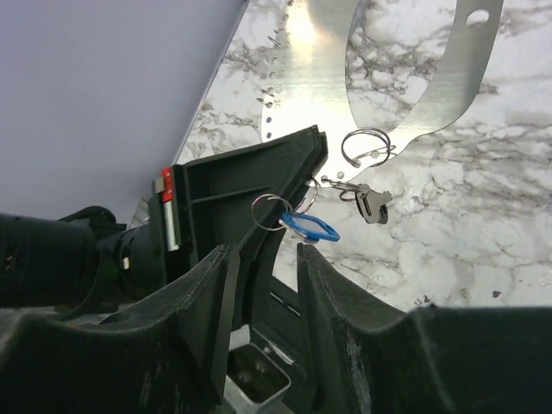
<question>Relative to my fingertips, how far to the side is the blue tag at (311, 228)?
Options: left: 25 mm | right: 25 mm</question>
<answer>right: 25 mm</answer>
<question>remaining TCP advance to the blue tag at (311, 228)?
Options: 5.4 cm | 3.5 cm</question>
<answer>3.5 cm</answer>
